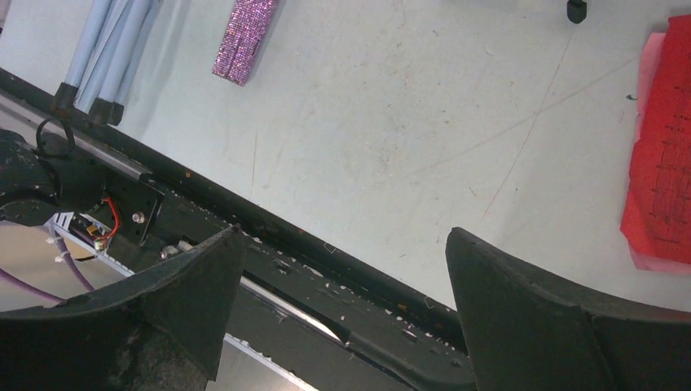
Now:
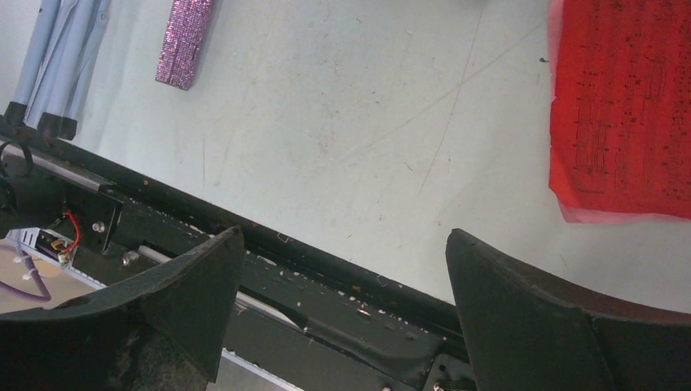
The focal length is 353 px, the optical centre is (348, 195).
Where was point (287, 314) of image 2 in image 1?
[329, 326]
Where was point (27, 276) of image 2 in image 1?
[59, 258]
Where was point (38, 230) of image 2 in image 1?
[73, 213]
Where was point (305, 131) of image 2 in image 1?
[367, 143]
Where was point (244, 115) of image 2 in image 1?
[301, 118]
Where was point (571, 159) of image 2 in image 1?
[648, 204]
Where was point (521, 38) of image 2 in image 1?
[610, 72]
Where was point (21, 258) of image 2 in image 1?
[54, 239]
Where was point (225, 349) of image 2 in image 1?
[261, 355]
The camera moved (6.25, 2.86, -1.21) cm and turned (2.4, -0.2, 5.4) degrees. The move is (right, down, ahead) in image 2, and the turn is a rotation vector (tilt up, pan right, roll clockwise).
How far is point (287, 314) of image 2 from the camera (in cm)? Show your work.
Same point in image 1: (329, 326)
Lens distortion: small
Without the rotation = (329, 326) rotated by (-2.4, 0.2, -5.4) degrees = (343, 344)
Shift in x = 343 - 287 = 56 px
Pixels from centre = 343 - 348 = -5 px
Depth = (focal length * move right - pixels from centre * move ahead) / shift = (353 * 6.25 - (-5) * (-1.21)) / 56 = (2206.25 - 6.05) / 56 = 2200.2 / 56 = 39.3 cm
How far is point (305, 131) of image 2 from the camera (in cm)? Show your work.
Same point in image 1: (367, 143)
Lens distortion: small
Without the rotation = (367, 143) rotated by (-2.4, 0.2, -5.4) degrees = (364, 156)
Shift in x = 364 - 305 = 59 px
Pixels from centre = 364 - 348 = 16 px
Depth = (focal length * move right - pixels from centre * move ahead) / shift = (353 * 6.25 - 16 * (-1.21)) / 59 = (2206.25 - (-19.36)) / 59 = 2225.61 / 59 = 37.7 cm
